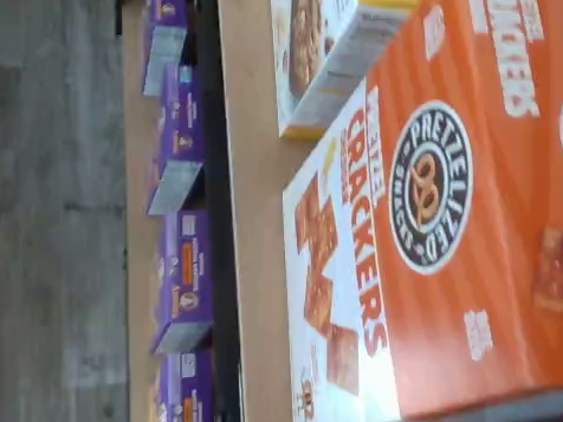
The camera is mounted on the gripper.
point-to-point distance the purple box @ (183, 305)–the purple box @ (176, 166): 7.4 inches
